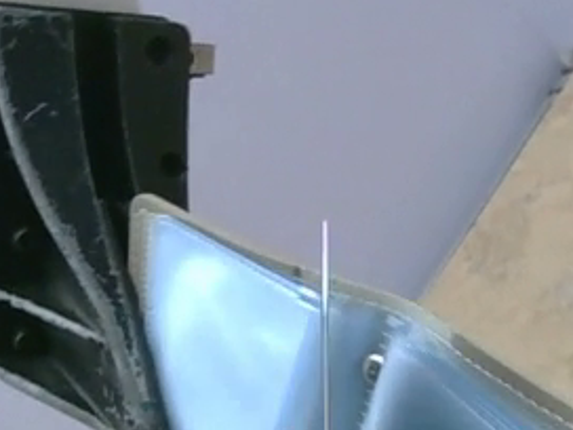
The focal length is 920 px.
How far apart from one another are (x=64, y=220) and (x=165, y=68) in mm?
55

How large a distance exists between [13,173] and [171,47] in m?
0.055

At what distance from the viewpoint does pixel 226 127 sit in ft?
2.850

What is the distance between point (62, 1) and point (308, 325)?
0.139m

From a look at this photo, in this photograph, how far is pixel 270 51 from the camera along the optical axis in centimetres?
89.4

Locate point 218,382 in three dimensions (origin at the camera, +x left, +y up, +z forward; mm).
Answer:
(14, -36, 193)

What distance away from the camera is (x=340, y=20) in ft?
3.031

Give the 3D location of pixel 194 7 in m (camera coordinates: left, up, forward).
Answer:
(0.082, 0.188, 0.871)

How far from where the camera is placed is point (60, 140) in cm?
24.1

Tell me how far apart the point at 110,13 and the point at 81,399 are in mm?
106

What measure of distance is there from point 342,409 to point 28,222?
125mm

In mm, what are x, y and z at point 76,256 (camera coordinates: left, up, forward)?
(51, -11, 228)

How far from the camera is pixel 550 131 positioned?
2.833 ft

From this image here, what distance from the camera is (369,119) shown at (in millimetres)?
925

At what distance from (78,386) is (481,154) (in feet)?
2.549

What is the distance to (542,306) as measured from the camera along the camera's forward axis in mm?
655

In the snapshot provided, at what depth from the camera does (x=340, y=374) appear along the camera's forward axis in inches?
6.57

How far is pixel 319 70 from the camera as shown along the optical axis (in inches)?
35.85
